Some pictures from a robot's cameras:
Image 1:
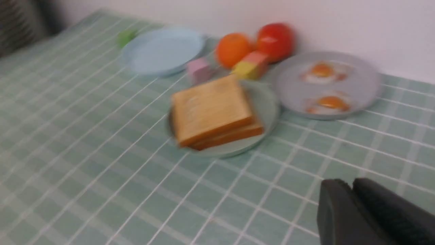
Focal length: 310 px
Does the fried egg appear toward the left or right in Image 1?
Right.

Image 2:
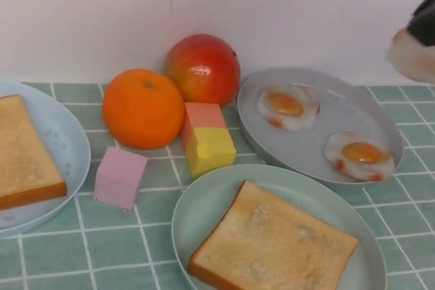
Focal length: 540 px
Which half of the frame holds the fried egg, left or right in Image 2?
Right.

